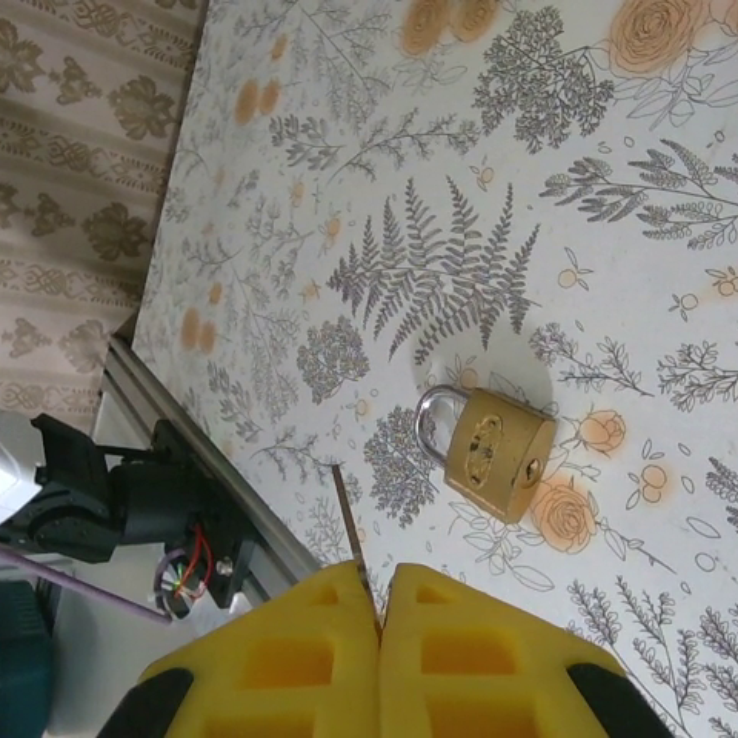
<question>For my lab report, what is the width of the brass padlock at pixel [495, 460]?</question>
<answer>4.7 cm</answer>
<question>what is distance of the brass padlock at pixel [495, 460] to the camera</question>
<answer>25.1 cm</answer>
